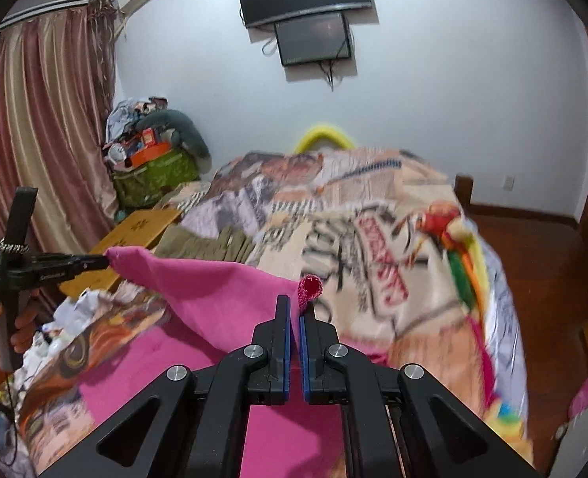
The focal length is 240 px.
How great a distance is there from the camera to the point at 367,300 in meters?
0.34

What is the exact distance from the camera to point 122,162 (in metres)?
1.39

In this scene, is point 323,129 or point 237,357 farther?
point 323,129

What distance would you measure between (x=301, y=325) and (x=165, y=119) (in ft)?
5.90

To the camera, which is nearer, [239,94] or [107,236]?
[107,236]

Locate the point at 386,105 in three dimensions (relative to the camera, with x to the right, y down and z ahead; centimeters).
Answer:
(52.8, -76.3, 117.8)

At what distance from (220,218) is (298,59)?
3.440 ft

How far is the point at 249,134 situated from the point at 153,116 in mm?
738

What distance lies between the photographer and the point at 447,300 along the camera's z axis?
0.26 metres

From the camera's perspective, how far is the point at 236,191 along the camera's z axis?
731 millimetres

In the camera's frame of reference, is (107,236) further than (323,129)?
No

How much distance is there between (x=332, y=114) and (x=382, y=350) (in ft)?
4.46

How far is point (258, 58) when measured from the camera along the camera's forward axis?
1.19 meters

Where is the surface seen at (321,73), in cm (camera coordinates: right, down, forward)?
(15.9, -95.6, 117.1)

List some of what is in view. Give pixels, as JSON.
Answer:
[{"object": "curtain", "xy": [41, 132]}, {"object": "pink pants", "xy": [203, 290]}]

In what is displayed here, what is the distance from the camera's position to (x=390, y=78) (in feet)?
3.50

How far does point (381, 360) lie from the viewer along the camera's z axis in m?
0.28

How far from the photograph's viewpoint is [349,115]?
4.205ft
